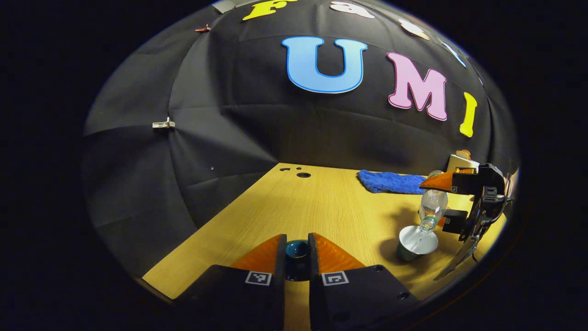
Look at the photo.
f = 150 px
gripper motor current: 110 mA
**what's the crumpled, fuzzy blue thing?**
it looks like a blue cloth.

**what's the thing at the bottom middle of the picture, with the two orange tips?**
it's a robot gripper with black and orange fingers.

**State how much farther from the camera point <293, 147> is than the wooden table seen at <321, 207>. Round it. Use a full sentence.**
Seen from the camera, point <293, 147> lies further off than the wooden table seen at <321, 207> by about 27 cm.

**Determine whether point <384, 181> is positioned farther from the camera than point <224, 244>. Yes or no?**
Yes.

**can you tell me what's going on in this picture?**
two grippers are working over a wooden table with a cloth, a cup and a clear bottle on the right, in front of a black curtain with colorful letters.

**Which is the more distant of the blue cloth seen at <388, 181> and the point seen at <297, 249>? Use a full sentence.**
Between the point seen at <297, 249> and the blue cloth seen at <388, 181>, the one that lies farther from the camera is the blue cloth.

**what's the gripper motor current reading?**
110 mA

